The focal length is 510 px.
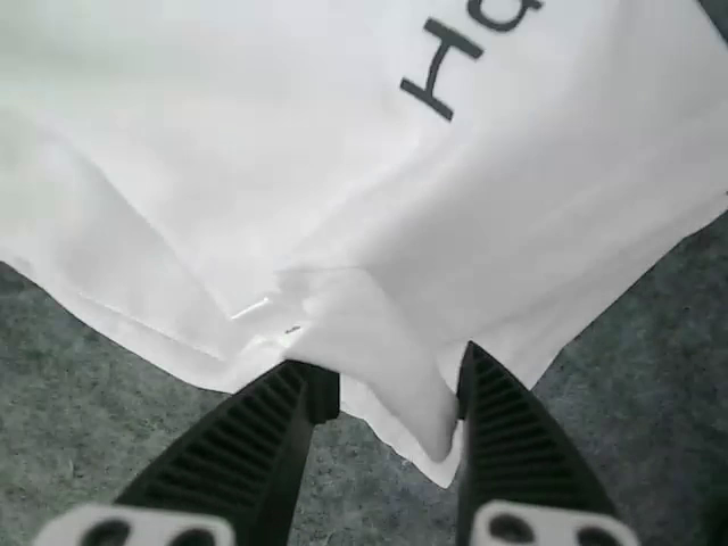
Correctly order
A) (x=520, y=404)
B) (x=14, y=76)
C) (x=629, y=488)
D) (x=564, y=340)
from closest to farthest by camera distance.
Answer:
1. (x=520, y=404)
2. (x=14, y=76)
3. (x=564, y=340)
4. (x=629, y=488)

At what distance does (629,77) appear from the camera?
0.125 m

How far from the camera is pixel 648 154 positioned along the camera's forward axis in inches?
5.22

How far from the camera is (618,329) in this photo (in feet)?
0.517

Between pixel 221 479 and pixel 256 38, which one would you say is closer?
pixel 221 479

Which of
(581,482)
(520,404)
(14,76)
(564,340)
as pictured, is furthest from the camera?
(564,340)

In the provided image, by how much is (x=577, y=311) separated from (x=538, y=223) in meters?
0.036

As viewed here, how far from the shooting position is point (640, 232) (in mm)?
141

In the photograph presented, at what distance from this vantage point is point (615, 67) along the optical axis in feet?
0.404

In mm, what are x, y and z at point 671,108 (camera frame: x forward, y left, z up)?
(129, -74, 41)

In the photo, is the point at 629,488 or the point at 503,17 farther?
the point at 629,488

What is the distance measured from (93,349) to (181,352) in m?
0.028

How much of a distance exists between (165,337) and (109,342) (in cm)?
1.9

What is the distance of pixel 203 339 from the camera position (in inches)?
6.07

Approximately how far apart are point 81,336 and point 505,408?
12.9 cm

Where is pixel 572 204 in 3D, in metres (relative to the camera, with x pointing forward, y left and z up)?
(0.132, -0.051, 0.018)

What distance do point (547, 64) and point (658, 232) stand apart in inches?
2.27

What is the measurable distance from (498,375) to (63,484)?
0.164 m

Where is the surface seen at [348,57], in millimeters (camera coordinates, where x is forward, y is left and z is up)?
(123, 6, 52)

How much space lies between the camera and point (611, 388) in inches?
6.55

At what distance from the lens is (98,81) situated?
12.7 centimetres

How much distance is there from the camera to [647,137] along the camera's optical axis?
0.131m
